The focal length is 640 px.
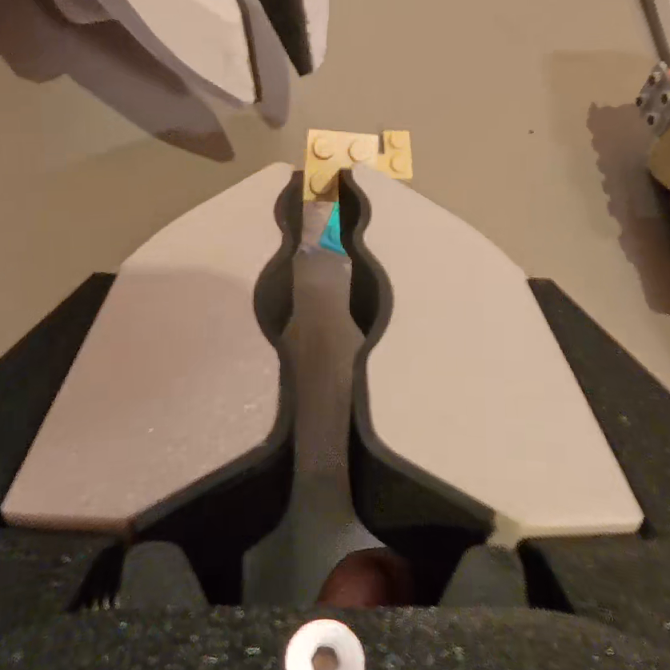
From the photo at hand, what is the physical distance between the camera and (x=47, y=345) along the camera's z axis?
83 millimetres

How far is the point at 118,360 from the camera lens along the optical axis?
0.08 metres

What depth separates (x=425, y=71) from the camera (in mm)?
201

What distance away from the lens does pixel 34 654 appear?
0.06 meters

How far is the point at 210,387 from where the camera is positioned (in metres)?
0.08

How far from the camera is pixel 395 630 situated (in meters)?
0.06

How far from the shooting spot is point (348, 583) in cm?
16.3

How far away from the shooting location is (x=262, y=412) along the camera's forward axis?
0.253ft

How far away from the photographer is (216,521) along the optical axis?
73 mm
